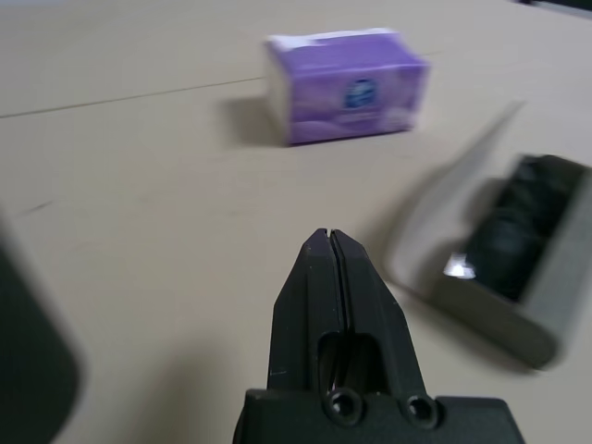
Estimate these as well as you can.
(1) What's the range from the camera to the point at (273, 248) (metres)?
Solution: 0.223 meters
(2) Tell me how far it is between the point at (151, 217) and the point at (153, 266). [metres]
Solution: 0.045 meters
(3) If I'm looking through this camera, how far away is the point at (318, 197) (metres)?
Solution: 0.260 meters
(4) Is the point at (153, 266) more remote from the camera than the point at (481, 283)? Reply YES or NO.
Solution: YES
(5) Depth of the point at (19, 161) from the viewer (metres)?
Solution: 0.295 meters
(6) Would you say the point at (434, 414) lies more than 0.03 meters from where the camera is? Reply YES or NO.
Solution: YES
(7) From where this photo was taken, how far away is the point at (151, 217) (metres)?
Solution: 0.244 meters
